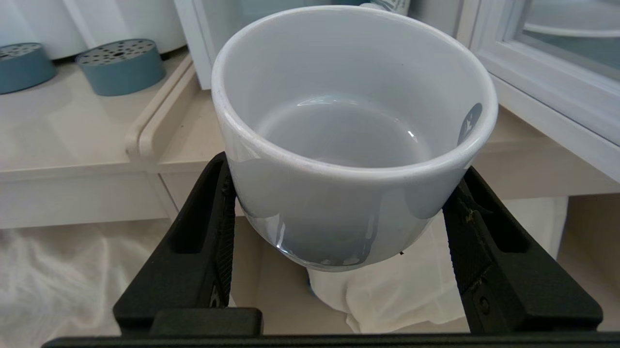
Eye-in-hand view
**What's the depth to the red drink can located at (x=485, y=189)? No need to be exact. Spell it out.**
Not in the image.

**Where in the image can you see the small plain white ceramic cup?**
(x=353, y=140)

